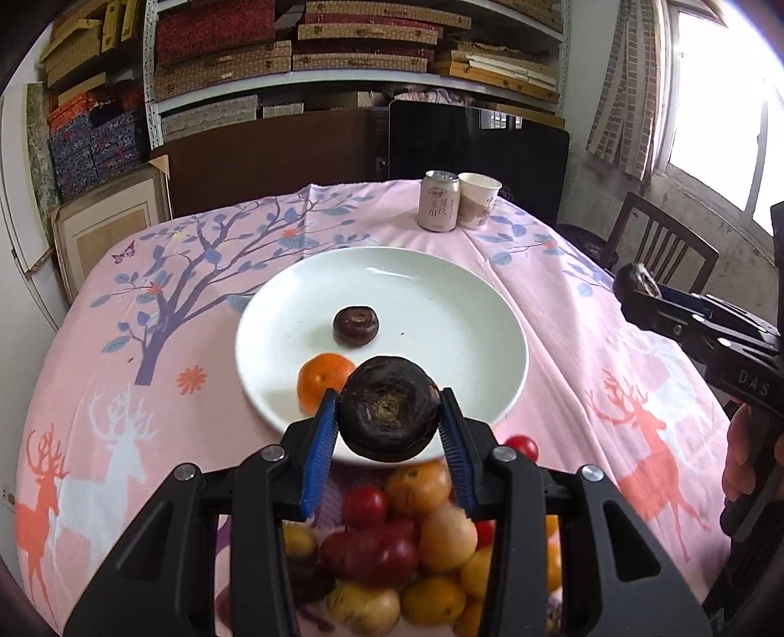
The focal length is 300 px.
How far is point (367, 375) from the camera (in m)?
0.111
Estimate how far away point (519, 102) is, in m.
1.105
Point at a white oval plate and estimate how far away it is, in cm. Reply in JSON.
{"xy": [442, 319], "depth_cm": 30.7}
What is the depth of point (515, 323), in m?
0.270
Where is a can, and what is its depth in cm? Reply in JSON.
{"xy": [439, 193], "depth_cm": 42.4}
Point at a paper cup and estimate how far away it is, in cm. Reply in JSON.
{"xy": [477, 188], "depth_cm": 42.5}
